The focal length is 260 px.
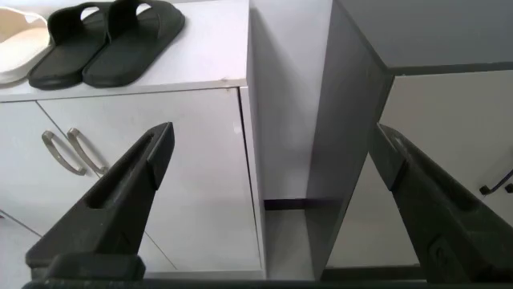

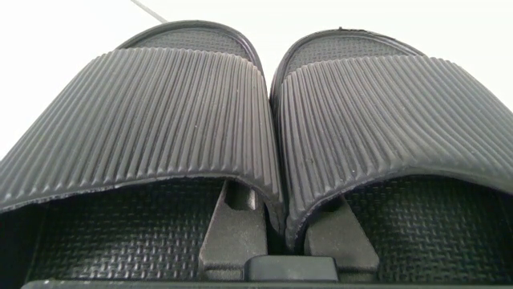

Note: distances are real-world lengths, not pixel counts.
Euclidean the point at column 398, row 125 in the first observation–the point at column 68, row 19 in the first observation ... 49.5 centimetres.
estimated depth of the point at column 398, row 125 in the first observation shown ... 35.6 centimetres.
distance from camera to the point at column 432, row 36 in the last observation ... 27.6 centimetres.
